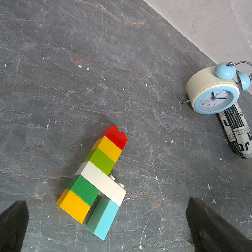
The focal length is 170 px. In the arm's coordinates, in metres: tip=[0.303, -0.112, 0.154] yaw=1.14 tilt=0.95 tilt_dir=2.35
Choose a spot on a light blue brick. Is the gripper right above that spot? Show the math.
Light blue brick: pixel (103, 218)
Where the gripper would land: (64, 201)
Error right in the image: about 0.046 m
Error up in the image: about -0.018 m
Image right, in the arm's axes = (cos(yaw), sin(yaw)) = (cos(1.14), sin(1.14)) = (0.418, 0.909)
Image up, in the arm's axes = (-sin(yaw), cos(yaw)) = (-0.909, 0.418)
Move = error right * image right + error up * image up = 0.046 * (0.418, 0.909) + (-0.018) * (-0.909, 0.418) = (0.036, 0.034) m
New position = tip + move = (0.303, -0.112) + (0.036, 0.034) = (0.339, -0.078) m
Length of the move = sqrt(0.036^2 + 0.034^2) = 0.050 m
Lined up (within 0.02 m)? 0.050 >= 0.02, so no
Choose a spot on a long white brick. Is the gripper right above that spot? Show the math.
Long white brick: pixel (102, 182)
Where the gripper would land: (64, 201)
Error right in the image: about 0.044 m
Error up in the image: about 0.019 m
Image right, in the arm's axes = (cos(yaw), sin(yaw)) = (cos(1.14), sin(1.14)) = (0.418, 0.909)
Image up, in the arm's axes = (-sin(yaw), cos(yaw)) = (-0.909, 0.418)
Move = error right * image right + error up * image up = 0.044 * (0.418, 0.909) + 0.019 * (-0.909, 0.418) = (0.001, 0.048) m
New position = tip + move = (0.303, -0.112) + (0.001, 0.048) = (0.304, -0.064) m
Length of the move = sqrt(0.001^2 + 0.048^2) = 0.048 m
Lined up (within 0.02 m)? 0.048 >= 0.02, so no
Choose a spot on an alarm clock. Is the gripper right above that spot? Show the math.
Alarm clock: pixel (213, 95)
Where the gripper would land: (64, 201)
Error right in the image: about 0.265 m
Error up in the image: about 0.171 m
Image right, in the arm's axes = (cos(yaw), sin(yaw)) = (cos(1.14), sin(1.14)) = (0.418, 0.909)
Image up, in the arm's axes = (-sin(yaw), cos(yaw)) = (-0.909, 0.418)
Move = error right * image right + error up * image up = 0.265 * (0.418, 0.909) + 0.171 * (-0.909, 0.418) = (-0.045, 0.312) m
New position = tip + move = (0.303, -0.112) + (-0.045, 0.312) = (0.258, 0.200) m
Length of the move = sqrt((-0.045)^2 + 0.312^2) = 0.315 m
Lined up (within 0.02 m)? 0.315 >= 0.02, so no
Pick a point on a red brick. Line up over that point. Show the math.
Red brick: pixel (116, 136)
Where the gripper would land: (64, 201)
Error right in the image: about 0.066 m
Error up in the image: about 0.077 m
Image right, in the arm's axes = (cos(yaw), sin(yaw)) = (cos(1.14), sin(1.14)) = (0.418, 0.909)
Image up, in the arm's axes = (-sin(yaw), cos(yaw)) = (-0.909, 0.418)
Move = error right * image right + error up * image up = 0.066 * (0.418, 0.909) + 0.077 * (-0.909, 0.418) = (-0.042, 0.092) m
New position = tip + move = (0.303, -0.112) + (-0.042, 0.092) = (0.261, -0.020) m
Length of the move = sqrt((-0.042)^2 + 0.092^2) = 0.101 m
Lined up before the move (within 0.02 m)? 0.101 >= 0.02, so no
